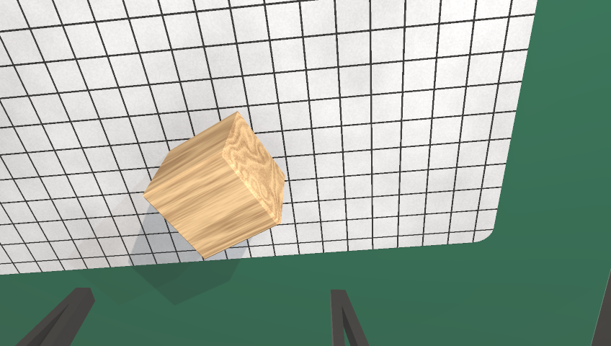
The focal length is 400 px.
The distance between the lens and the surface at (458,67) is 16.9 cm.
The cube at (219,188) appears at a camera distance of 15.4 cm.
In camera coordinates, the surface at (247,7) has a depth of 15.7 cm.
